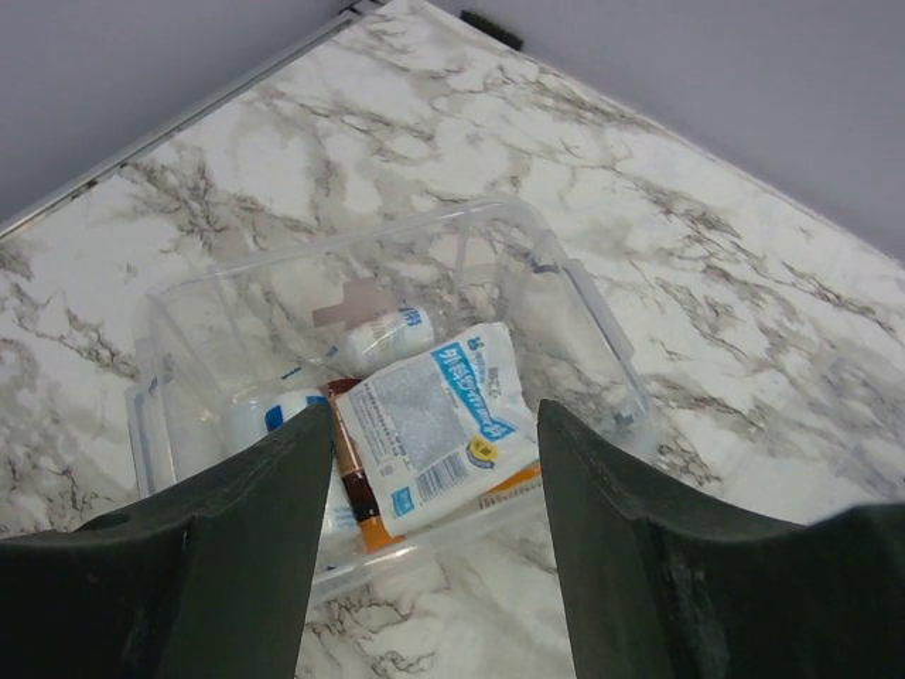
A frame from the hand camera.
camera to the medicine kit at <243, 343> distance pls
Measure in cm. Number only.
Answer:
33.4
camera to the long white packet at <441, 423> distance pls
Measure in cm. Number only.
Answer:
31.3
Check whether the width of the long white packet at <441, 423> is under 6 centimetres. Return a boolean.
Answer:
false
